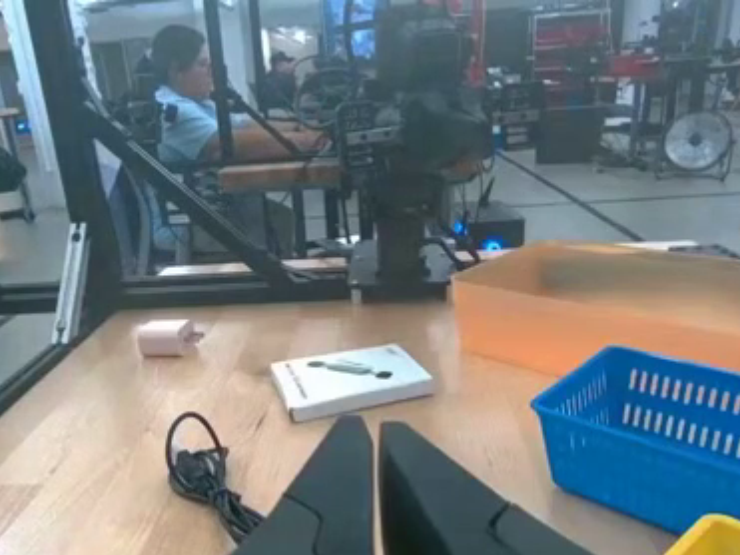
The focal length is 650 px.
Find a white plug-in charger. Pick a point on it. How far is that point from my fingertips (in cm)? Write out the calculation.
Where the fingertips would meet: pixel (387, 469), depth ≈ 10.9 cm
White plug-in charger: pixel (164, 336), depth ≈ 62.5 cm
Ahead = object depth - fingertip depth = 62.5 - 10.9 = 51.6 cm
Right of the fingertips ≈ -16.4 cm
Down from the fingertips ≈ -3.9 cm
Total distance = √(ahead² + right² + down²) = √(51.6² + (-16.4)² + (-3.9)²) = 54.3 cm
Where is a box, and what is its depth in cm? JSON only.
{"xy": [555, 316], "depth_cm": 51.7}
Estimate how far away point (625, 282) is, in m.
0.646
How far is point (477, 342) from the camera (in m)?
0.581
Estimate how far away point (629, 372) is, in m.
0.435
